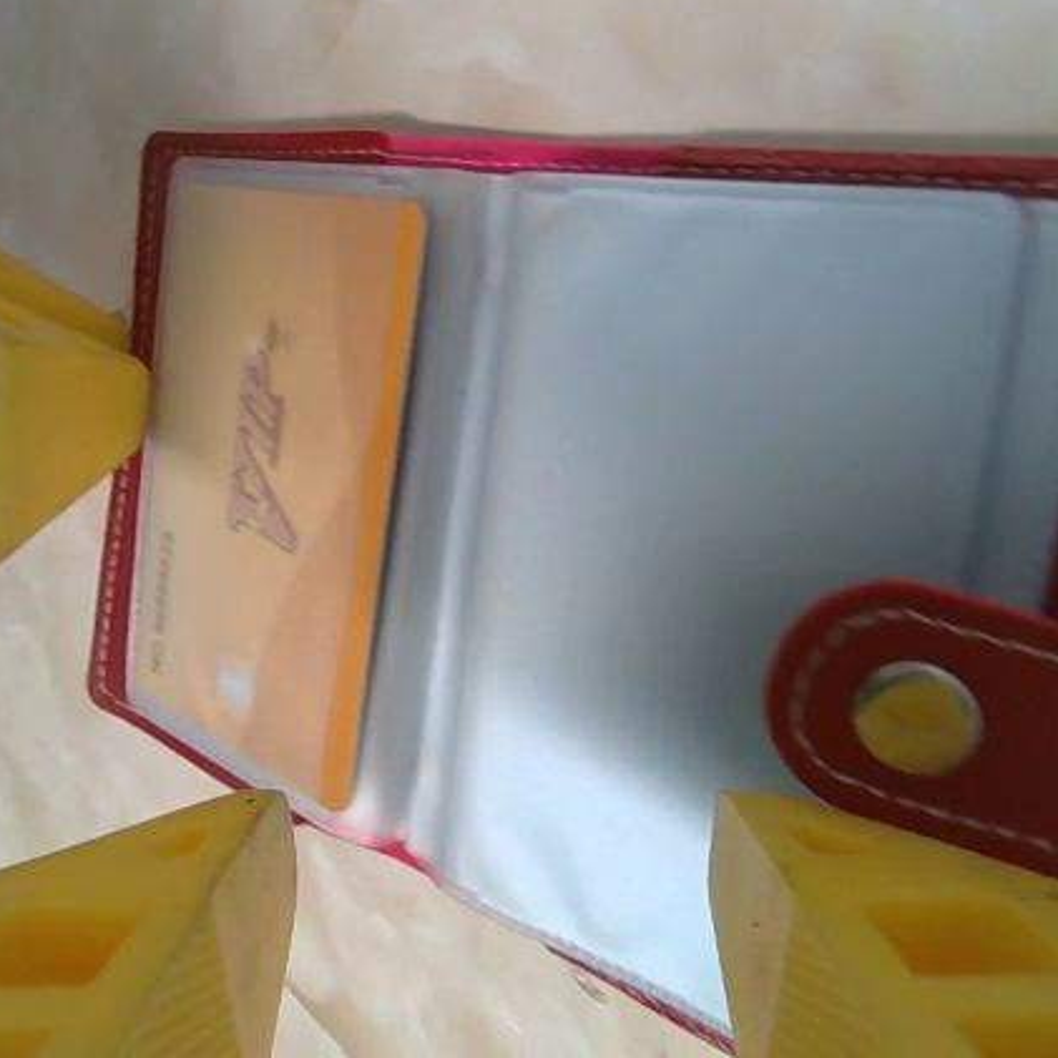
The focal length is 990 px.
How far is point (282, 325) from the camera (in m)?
0.144
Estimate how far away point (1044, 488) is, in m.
0.091
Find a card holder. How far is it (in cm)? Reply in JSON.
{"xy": [996, 398], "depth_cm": 9.3}
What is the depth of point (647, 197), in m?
0.113
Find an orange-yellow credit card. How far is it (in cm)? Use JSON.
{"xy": [287, 305], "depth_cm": 14.3}
